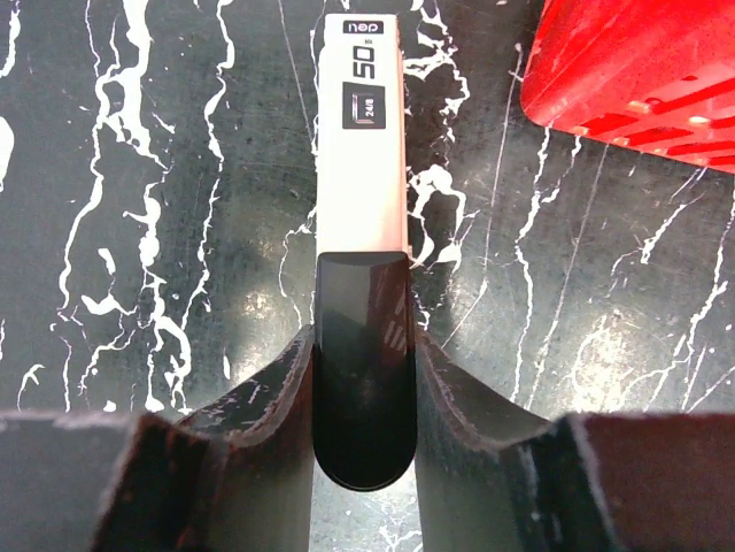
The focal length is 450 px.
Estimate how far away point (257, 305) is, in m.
0.19
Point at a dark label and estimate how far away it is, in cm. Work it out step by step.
Pixel: (363, 100)
Edges: (343, 105), (385, 105)
Apparent size = 385 − 343 = 42 px
Actual size ≈ 1.2 cm
Distance from the camera = focal length × actual size ÷ apparent size = 450 × 1.2 ÷ 42 = 12.9 cm
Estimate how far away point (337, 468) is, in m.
0.12
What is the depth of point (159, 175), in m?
0.19
